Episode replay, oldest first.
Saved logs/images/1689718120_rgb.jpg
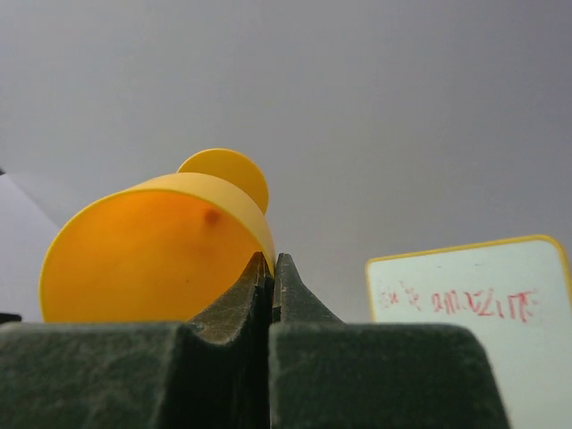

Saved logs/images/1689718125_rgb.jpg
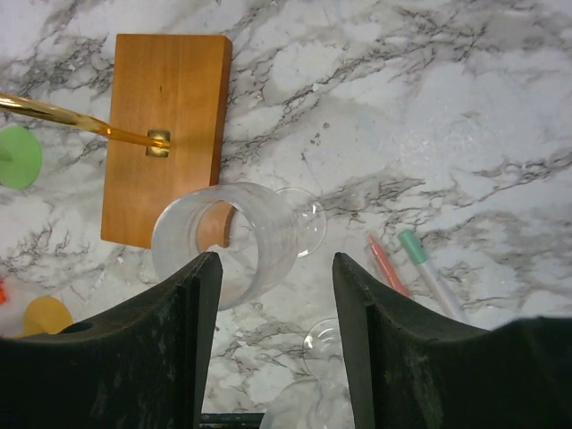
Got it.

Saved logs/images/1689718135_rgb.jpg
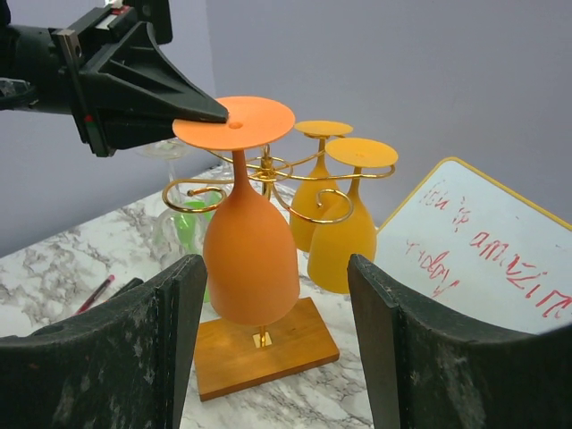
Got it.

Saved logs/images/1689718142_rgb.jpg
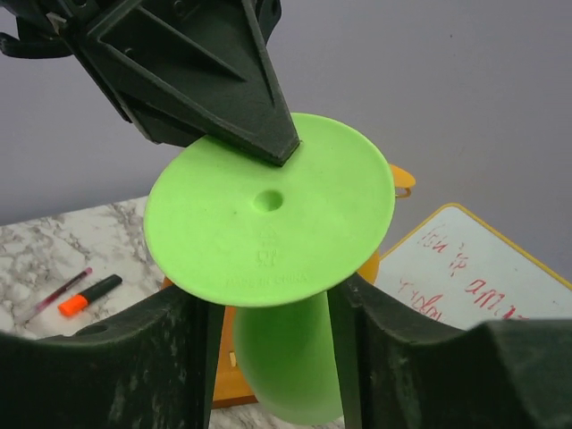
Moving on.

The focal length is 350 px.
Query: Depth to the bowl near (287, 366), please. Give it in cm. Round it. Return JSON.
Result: {"value_cm": 15}
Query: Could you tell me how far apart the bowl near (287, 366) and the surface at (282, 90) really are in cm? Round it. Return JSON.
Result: {"value_cm": 82}
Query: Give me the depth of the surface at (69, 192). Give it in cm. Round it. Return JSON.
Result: {"value_cm": 79}
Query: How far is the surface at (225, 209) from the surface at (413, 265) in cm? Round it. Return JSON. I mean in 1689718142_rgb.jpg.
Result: {"value_cm": 55}
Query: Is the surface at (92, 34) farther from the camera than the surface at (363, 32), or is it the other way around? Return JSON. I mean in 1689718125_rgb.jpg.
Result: {"value": "surface at (92, 34)"}
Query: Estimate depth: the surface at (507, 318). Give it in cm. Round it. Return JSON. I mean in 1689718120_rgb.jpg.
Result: {"value_cm": 46}
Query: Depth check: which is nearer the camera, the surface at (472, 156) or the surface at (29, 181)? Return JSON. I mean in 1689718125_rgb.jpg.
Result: {"value": "surface at (472, 156)"}
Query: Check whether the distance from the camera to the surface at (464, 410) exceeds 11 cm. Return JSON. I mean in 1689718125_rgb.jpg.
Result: {"value": false}
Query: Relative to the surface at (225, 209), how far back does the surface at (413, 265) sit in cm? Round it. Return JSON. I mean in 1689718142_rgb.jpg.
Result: {"value_cm": 50}
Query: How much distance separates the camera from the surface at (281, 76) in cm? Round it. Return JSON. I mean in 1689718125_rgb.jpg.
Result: {"value_cm": 33}
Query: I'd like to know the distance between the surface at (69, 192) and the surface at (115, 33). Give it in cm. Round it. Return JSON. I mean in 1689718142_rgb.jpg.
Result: {"value_cm": 80}
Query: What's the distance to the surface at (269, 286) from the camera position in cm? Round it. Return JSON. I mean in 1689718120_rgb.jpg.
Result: {"value_cm": 11}
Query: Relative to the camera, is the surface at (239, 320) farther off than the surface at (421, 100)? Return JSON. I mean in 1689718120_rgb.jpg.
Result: {"value": false}
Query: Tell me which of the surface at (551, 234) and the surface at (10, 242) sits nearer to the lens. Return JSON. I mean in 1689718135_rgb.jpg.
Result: {"value": "surface at (551, 234)"}
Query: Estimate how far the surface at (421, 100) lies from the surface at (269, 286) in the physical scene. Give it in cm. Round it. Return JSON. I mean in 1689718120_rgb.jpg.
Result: {"value_cm": 57}
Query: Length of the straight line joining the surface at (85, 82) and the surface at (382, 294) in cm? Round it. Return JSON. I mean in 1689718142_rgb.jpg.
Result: {"value_cm": 82}
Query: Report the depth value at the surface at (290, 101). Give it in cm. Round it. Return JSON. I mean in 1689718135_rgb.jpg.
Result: {"value_cm": 85}
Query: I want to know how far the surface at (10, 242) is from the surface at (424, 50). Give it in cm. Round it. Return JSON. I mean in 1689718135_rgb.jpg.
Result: {"value_cm": 91}
